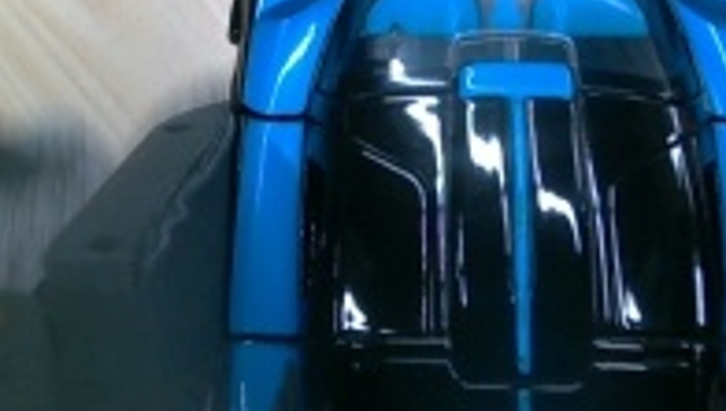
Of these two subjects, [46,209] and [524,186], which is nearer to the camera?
[524,186]

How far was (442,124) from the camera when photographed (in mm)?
80

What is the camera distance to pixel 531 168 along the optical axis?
0.08 m

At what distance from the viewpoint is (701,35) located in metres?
0.08

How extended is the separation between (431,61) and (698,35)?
1.07 inches

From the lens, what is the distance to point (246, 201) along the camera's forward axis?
8.1 cm

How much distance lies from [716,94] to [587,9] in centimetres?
1.6

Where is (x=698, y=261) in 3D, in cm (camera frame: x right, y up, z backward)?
(3.4, -0.6, -7.9)

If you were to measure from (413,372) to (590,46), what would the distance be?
0.04 m

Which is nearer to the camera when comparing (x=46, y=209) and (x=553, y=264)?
(x=553, y=264)

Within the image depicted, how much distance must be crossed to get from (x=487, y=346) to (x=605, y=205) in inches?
0.71

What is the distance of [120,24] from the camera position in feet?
0.82

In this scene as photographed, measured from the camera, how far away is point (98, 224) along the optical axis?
6.8cm

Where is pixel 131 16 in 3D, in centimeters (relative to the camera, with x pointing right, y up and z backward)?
(-7.1, 5.9, -25.1)

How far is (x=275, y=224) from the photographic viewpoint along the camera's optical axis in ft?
0.27

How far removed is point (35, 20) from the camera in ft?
0.84

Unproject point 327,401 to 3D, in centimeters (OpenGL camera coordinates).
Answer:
(-0.3, -1.9, -8.2)

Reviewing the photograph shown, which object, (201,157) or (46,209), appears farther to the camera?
(46,209)

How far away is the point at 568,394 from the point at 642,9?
0.04 m

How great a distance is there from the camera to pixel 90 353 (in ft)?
0.21
